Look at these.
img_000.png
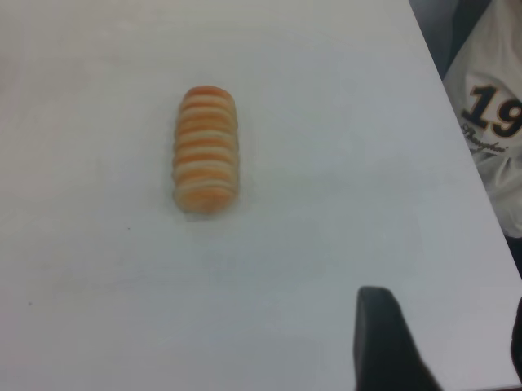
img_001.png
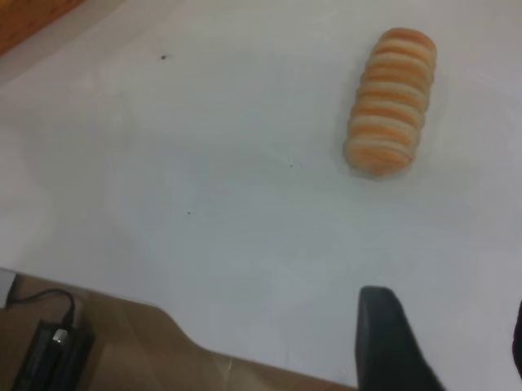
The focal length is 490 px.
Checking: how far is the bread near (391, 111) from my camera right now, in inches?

16.8 in

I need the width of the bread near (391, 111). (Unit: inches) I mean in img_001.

2.5 in

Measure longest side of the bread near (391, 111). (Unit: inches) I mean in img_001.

5.6 in

